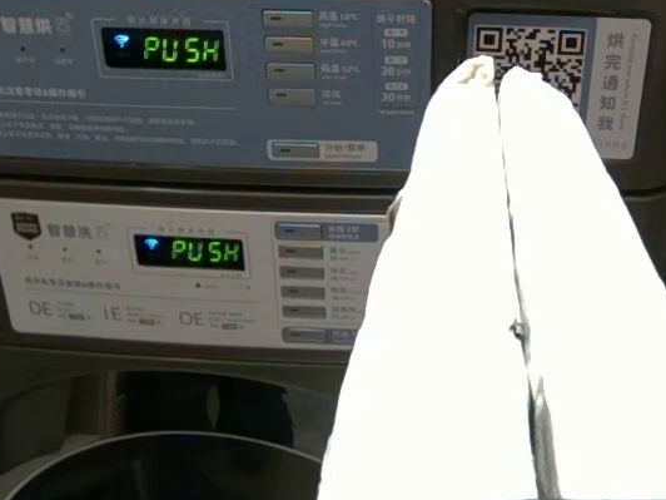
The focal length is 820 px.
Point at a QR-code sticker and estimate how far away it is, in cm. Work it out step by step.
Pixel: (546, 49)
Opposite edges: (492, 57), (582, 67)
Apparent span = sqrt((582 - 492)^2 + (67 - 57)^2) = 91 px
True span ≈ 5.0 cm
Depth = focal length * true span / apparent span = 820 * 5.0 / 91 = 45.1 cm
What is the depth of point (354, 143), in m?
0.477
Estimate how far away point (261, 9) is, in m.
0.444
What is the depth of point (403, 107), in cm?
46.7
